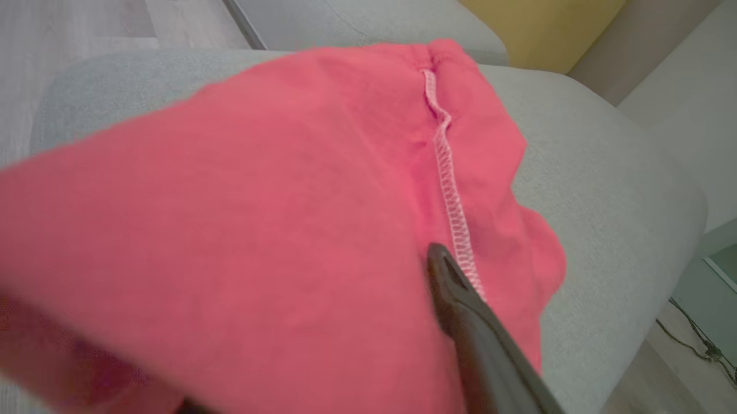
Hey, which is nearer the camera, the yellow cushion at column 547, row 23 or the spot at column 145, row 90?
the spot at column 145, row 90

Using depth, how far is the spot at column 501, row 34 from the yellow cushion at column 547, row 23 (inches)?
approx. 5.1in

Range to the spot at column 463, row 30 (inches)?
approx. 32.9in

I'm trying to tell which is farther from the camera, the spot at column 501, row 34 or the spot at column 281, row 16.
the spot at column 501, row 34

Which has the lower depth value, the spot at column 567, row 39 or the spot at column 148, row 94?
the spot at column 148, row 94

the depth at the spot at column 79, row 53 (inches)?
approx. 32.6in

